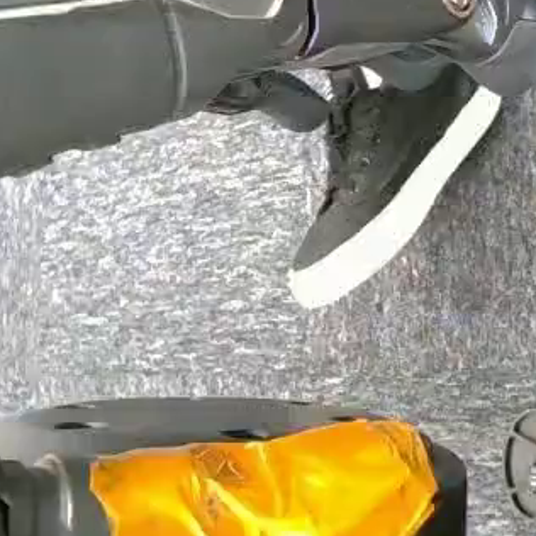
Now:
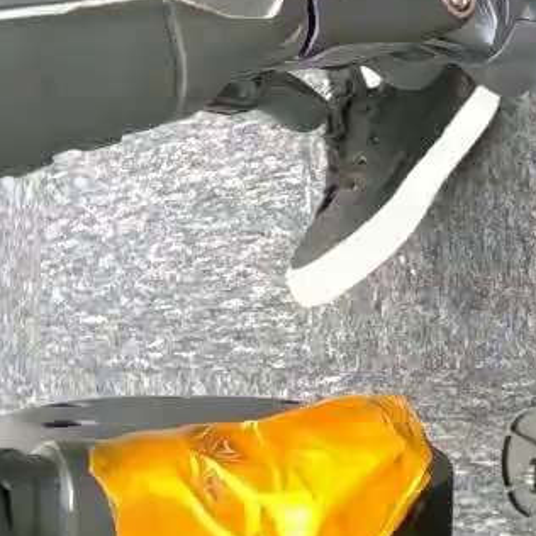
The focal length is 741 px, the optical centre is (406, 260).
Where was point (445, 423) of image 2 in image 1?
[448, 424]
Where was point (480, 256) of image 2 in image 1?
[483, 257]
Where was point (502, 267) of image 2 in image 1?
[505, 267]
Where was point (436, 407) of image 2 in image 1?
[439, 409]
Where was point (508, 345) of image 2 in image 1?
[510, 345]
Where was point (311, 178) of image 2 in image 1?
[312, 179]
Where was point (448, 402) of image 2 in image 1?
[451, 403]
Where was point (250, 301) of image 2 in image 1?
[250, 302]
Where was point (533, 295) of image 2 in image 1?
out of view
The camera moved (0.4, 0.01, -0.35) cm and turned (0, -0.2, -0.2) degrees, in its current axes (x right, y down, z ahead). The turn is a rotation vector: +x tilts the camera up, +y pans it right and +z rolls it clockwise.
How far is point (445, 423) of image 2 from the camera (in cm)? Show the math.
Match in image 1: (448, 424)
Lens distortion: small
Corrected for the turn = (448, 424) rotated by (0, 0.2, 0.2) degrees = (450, 424)
Shift in x = 450 - 445 = 5 px, too small to triangulate
Depth ≈ 73.5 cm
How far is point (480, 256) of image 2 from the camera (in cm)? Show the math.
Match in image 1: (483, 257)
Lens distortion: small
Corrected for the turn = (483, 257) rotated by (0, 0.2, 0.2) degrees = (486, 257)
Shift in x = 486 - 480 = 6 px, too small to triangulate
Depth ≈ 75.5 cm
